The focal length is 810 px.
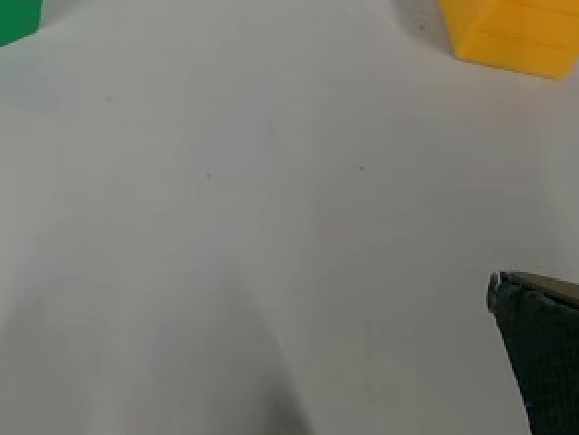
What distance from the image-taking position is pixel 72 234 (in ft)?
0.482

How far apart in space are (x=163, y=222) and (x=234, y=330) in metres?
0.027

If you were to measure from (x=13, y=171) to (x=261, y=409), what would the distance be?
67 millimetres

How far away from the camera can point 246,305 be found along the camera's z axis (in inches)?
5.86

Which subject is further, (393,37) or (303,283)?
(393,37)

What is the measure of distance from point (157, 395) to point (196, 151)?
0.206 feet

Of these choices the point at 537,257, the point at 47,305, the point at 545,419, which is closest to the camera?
the point at 545,419

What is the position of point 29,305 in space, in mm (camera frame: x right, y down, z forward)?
(-44, 15, 132)

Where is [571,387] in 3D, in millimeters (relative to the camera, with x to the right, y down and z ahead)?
(29, 18, 89)

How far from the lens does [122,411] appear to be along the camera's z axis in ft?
0.411

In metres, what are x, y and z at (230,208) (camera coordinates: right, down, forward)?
(-0.012, -0.002, 0.166)

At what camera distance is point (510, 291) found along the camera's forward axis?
0.344ft

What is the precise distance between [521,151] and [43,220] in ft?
0.414

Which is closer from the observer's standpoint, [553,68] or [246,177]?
[246,177]

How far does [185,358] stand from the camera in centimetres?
13.6

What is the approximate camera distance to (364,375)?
0.147 meters

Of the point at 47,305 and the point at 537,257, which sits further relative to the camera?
the point at 537,257

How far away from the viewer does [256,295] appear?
15.1 cm

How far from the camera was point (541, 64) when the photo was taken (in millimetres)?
237

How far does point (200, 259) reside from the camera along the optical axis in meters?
0.153

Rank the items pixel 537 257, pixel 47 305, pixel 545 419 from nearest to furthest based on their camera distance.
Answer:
1. pixel 545 419
2. pixel 47 305
3. pixel 537 257

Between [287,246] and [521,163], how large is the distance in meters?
0.079
